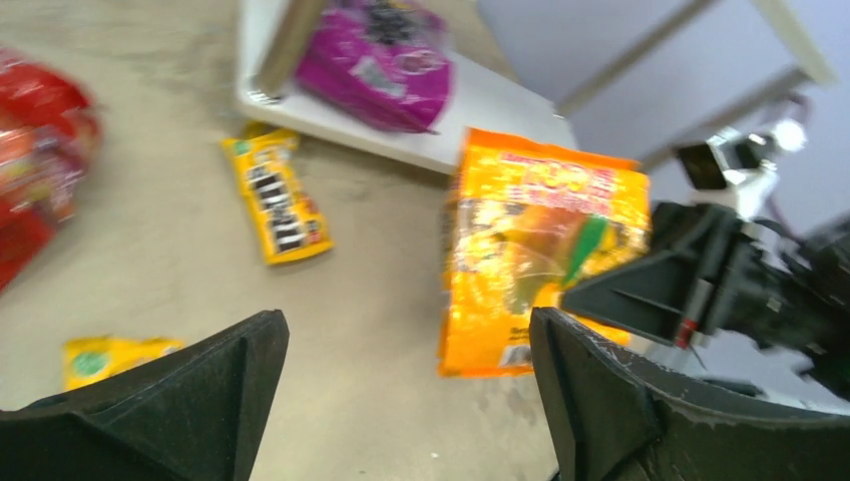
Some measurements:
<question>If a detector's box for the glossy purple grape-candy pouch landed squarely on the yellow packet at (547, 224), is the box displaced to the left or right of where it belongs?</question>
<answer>right</answer>
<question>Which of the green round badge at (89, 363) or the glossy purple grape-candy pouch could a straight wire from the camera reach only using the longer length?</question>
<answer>the glossy purple grape-candy pouch</answer>
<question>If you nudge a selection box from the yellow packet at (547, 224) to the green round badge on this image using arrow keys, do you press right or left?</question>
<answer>left</answer>
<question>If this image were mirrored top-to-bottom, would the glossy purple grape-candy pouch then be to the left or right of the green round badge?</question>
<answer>right</answer>
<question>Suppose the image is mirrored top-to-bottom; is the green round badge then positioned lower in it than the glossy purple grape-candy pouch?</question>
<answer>no</answer>
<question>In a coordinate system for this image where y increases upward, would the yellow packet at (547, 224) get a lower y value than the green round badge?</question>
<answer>no</answer>
